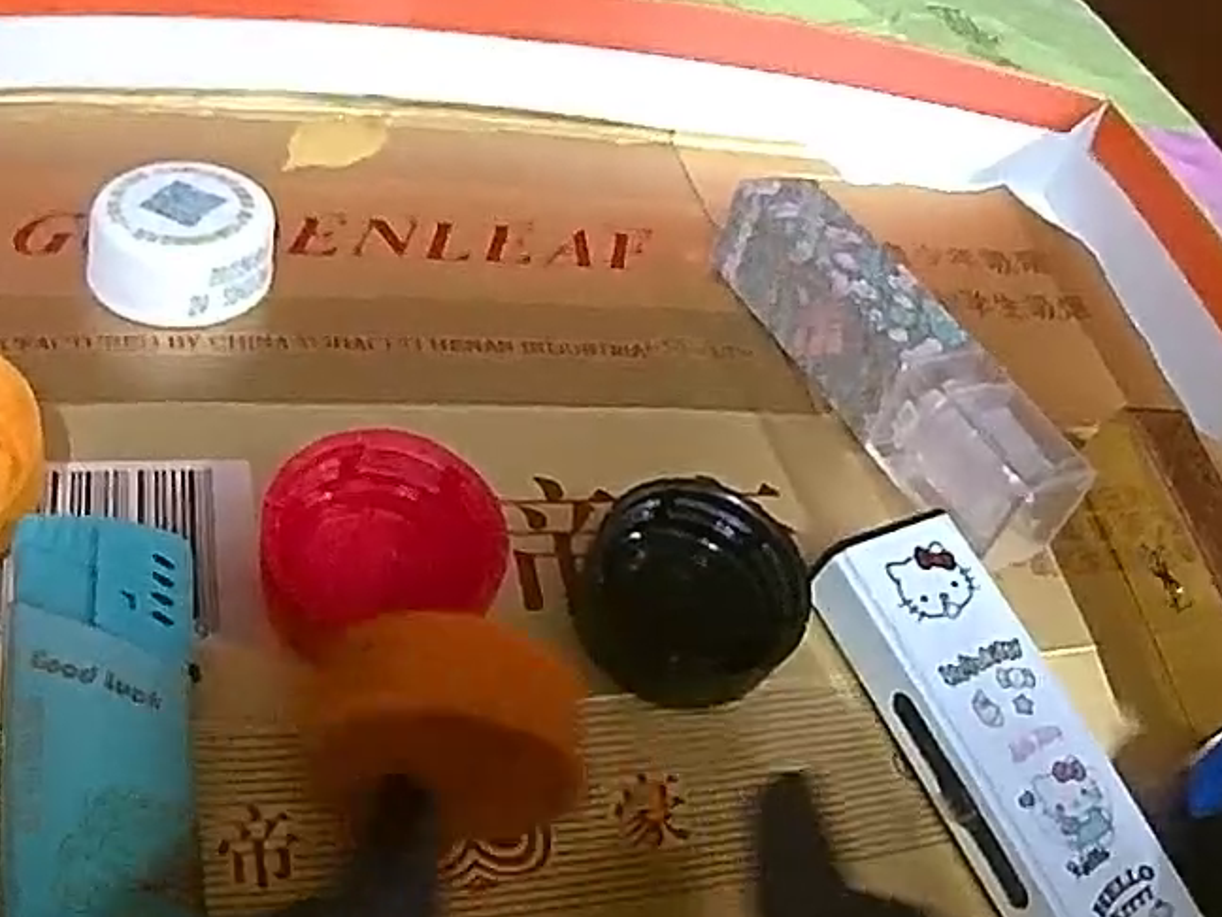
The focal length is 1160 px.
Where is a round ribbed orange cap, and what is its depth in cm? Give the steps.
Pixel: (451, 710)
Edges: (297, 727), (583, 727)
Apparent size = 583 - 297 = 286 px
True size ≈ 3.0 cm
Depth = focal length · true size / apparent size = 1160 · 3.0 / 286 = 12.2 cm
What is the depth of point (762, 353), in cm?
20.1
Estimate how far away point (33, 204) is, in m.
0.175
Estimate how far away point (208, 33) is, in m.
0.196
